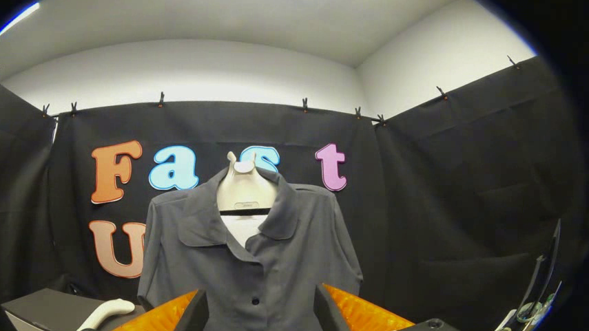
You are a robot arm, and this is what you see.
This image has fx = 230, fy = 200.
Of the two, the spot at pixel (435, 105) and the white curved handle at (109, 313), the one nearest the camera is the white curved handle at (109, 313).
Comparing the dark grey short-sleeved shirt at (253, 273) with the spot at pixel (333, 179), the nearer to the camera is the dark grey short-sleeved shirt at (253, 273).
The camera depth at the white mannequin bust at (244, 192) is 44 centimeters.
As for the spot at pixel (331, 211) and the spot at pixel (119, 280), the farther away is the spot at pixel (119, 280).
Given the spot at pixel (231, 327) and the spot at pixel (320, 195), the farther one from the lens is the spot at pixel (320, 195).
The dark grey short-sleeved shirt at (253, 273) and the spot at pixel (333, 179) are 92 centimeters apart.
